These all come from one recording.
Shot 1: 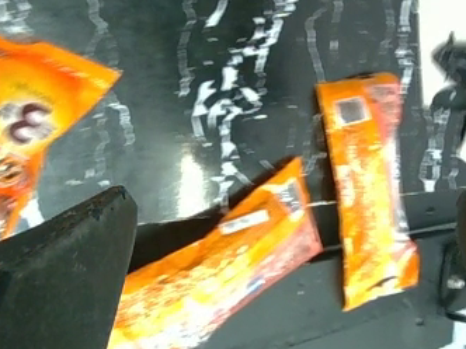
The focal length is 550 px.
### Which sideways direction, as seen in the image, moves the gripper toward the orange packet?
right

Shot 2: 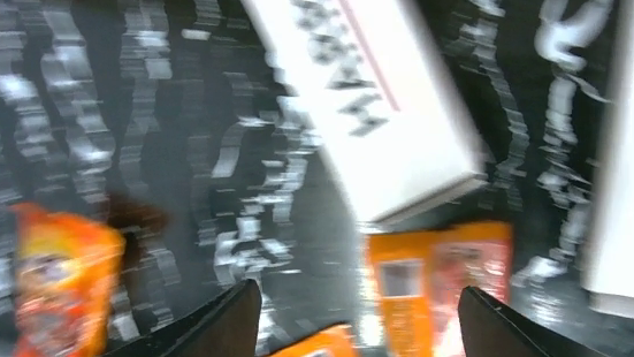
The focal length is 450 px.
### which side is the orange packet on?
left

